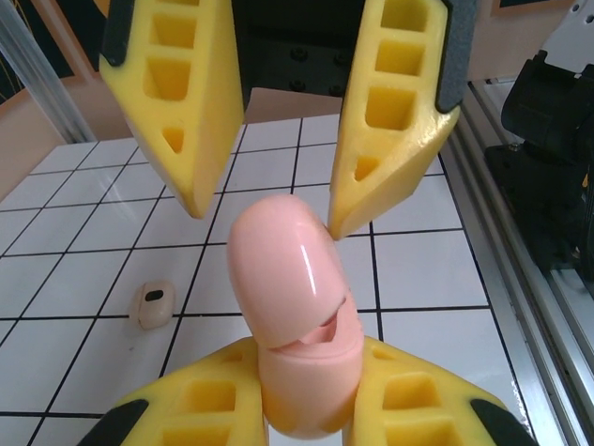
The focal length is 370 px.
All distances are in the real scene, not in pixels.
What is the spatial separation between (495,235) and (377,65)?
0.36 m

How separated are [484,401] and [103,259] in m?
0.49

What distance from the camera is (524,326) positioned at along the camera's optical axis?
318mm

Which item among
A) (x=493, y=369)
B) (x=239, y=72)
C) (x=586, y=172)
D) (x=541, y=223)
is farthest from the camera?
(x=541, y=223)

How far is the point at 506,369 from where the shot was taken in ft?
0.95

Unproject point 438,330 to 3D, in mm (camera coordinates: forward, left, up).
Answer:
(323, -124, -95)

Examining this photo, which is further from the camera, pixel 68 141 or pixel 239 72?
pixel 68 141

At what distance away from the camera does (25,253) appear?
50.2cm

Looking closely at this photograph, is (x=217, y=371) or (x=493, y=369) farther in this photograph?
(x=493, y=369)

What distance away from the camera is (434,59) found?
0.09m

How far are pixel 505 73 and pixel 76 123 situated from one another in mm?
816

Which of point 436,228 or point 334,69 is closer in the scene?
point 334,69

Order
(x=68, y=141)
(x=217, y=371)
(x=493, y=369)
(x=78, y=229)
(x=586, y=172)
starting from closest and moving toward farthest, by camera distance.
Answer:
(x=217, y=371) < (x=493, y=369) < (x=586, y=172) < (x=78, y=229) < (x=68, y=141)

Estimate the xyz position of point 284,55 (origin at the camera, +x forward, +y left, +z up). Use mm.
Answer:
(137, 5, 62)

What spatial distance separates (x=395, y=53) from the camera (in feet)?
0.29

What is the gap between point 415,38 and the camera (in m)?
0.09

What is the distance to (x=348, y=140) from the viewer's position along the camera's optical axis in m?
0.09

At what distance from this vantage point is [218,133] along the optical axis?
101 mm

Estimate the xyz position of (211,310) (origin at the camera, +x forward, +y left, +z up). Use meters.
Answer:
(0.382, 0.088, -0.090)

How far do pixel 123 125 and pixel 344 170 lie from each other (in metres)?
0.80

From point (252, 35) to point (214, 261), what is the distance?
1.081 feet

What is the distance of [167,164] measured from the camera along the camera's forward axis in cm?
8.4

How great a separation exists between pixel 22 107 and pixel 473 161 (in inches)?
30.24
